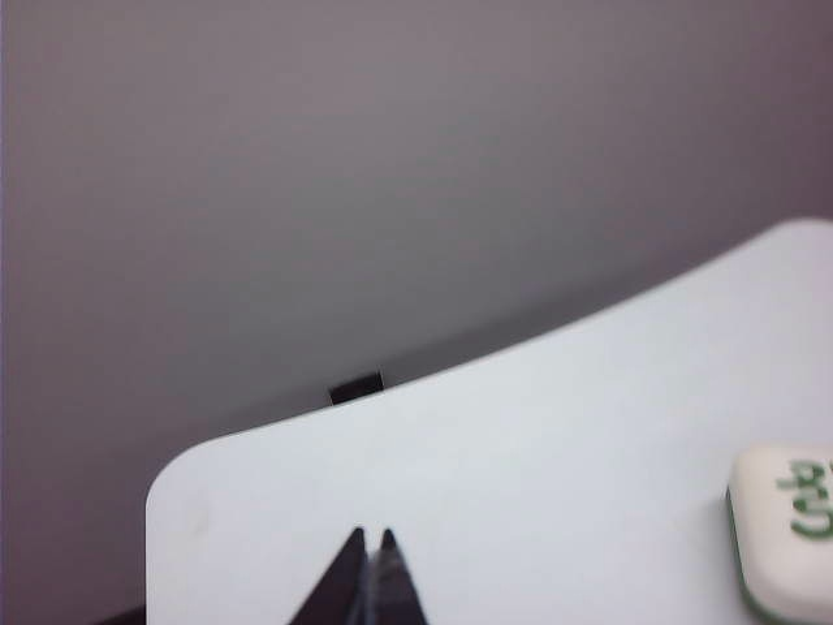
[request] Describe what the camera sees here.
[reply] A white surface with rounded corners stands out against a plain grey background. A cream tile with a green marking and a green underside is partly in view at the right edge, and the dark tips of the gripper show at the bottom. A small black shape is visible just beyond the far edge of the surface.
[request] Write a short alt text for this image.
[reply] Gripper tips near a mahjong tile on a white surface
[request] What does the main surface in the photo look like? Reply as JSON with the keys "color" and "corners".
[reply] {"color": "white", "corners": "rounded"}
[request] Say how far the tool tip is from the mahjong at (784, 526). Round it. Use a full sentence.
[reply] The Euclidean distance from the gripper fingertips to the mahjong at (784, 526) is 31 centimetres.
